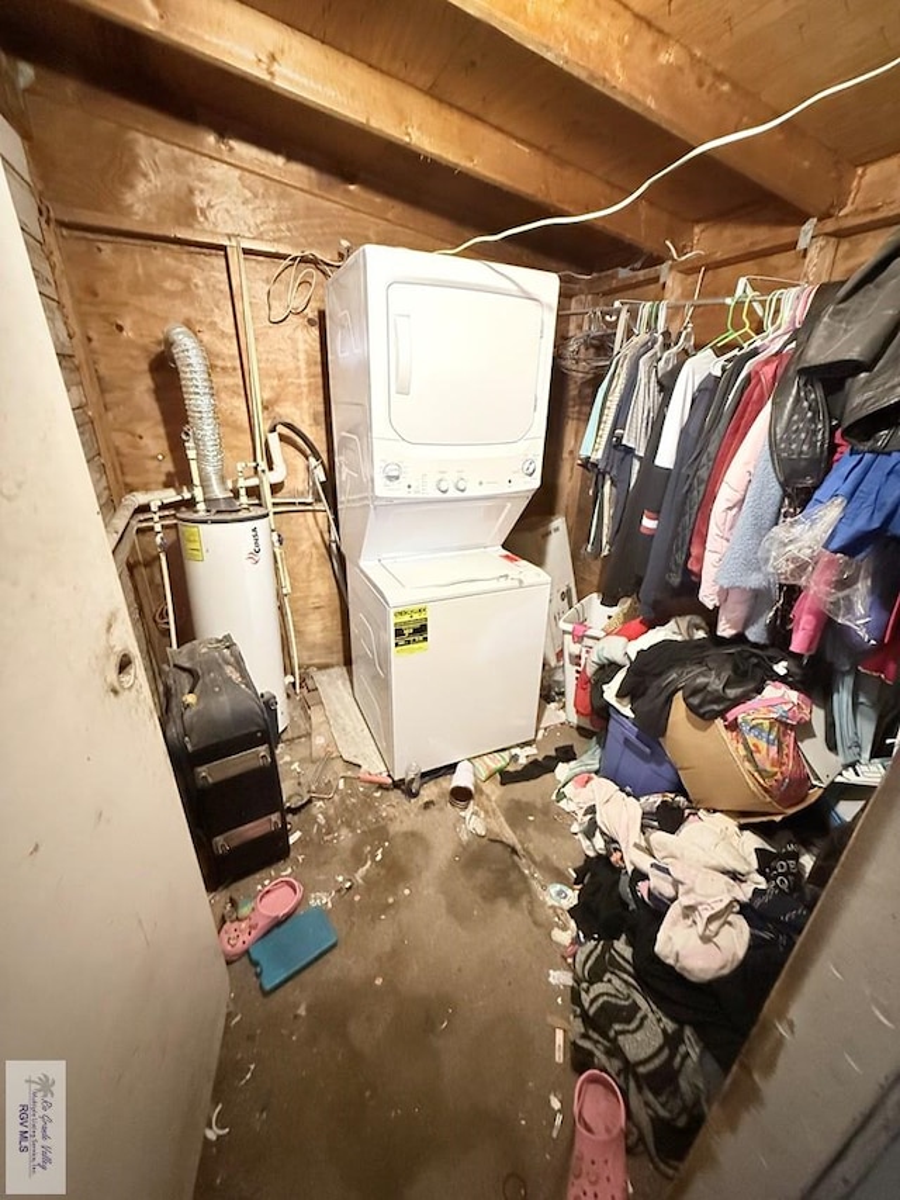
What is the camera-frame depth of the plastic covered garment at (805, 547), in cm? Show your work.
Opposite edges: (831, 498), (784, 585)
Real size across the line of sight: about 25.1 cm
Apparent size = sqrt((831 - 784)^2 + (585 - 498)^2) = 99 px
Focal length: about 460 px
Depth = focal length * real size / apparent size = 460 * 25.1 / 99 = 116.6 cm
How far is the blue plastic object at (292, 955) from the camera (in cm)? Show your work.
Opposite edges: (255, 973), (330, 919)
Real size across the line of sight: about 26.2 cm
Apparent size = sqrt((330 - 255)^2 + (973 - 919)^2) = 92 px
Depth = focal length * real size / apparent size = 460 * 26.2 / 92 = 131.0 cm
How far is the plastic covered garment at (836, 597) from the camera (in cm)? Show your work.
Opposite edges: (865, 555), (865, 643)
Real size across the line of sight: about 21.2 cm
Apparent size = 643 - 555 = 88 px
Depth = focal length * real size / apparent size = 460 * 21.2 / 88 = 110.8 cm
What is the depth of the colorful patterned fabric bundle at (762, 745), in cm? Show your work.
Opposite edges: (779, 682), (779, 809)
Real size across the line of sight: about 36.4 cm
Apparent size = 809 - 682 = 127 px
Depth = focal length * real size / apparent size = 460 * 36.4 / 127 = 131.8 cm
